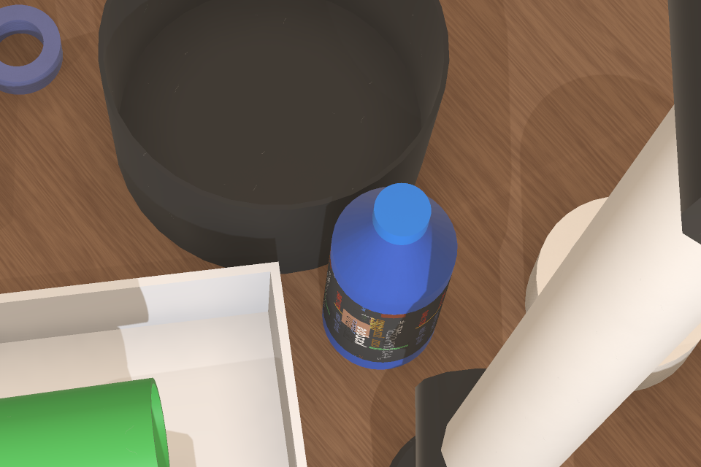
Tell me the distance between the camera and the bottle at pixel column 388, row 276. 107.8 centimetres.
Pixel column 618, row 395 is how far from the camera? 84.3 centimetres.
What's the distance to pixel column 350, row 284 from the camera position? 109.2 centimetres.
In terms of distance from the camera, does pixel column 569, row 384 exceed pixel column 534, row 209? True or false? False.
